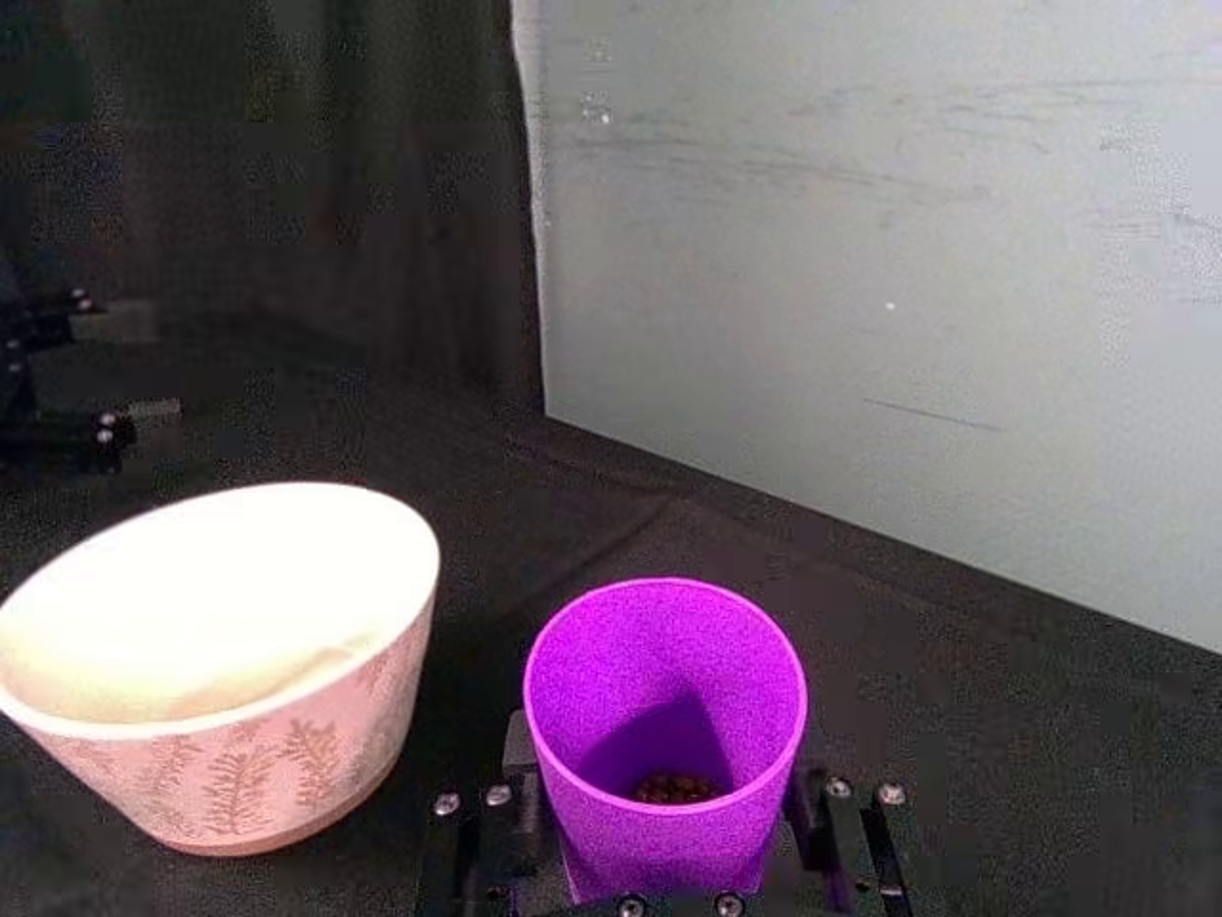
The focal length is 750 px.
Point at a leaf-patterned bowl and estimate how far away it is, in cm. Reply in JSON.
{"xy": [249, 778], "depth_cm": 20.8}
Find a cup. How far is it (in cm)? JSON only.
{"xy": [669, 677], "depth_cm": 16.3}
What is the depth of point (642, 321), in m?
0.840
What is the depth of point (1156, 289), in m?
0.534
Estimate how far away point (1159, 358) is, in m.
0.547
